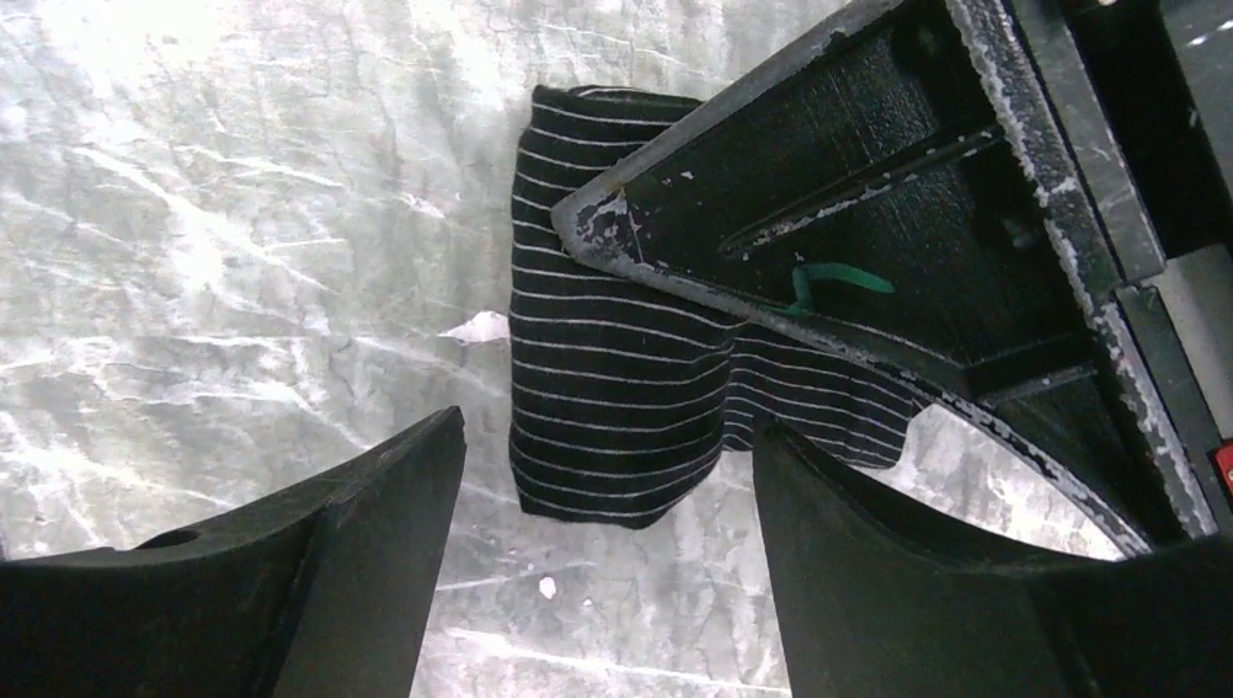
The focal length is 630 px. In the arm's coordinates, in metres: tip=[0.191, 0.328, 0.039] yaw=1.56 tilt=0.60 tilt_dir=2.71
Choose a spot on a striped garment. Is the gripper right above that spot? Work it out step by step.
Striped garment: pixel (649, 377)
Spot straight below the gripper: (603, 425)
Offset right in the picture ≈ 0.010 m
Offset up in the picture ≈ 0.014 m
Picture right, in the arm's axes = (cos(yaw), sin(yaw)) = (cos(1.56), sin(1.56)) = (0.011, 1.000)
Picture up, in the arm's axes = (-sin(yaw), cos(yaw)) = (-1.000, 0.011)
Move = offset right × picture right + offset up × picture up = 0.010 × (0.011, 1.000) + 0.014 × (-1.000, 0.011) = (-0.014, 0.010) m
Target = tip + move = (0.191, 0.328) + (-0.014, 0.010) = (0.177, 0.338) m
Length of the move = √((-0.014)² + 0.010²) = 0.017 m
Lined up (within 0.02 m)? 0.017 < 0.02, so yes
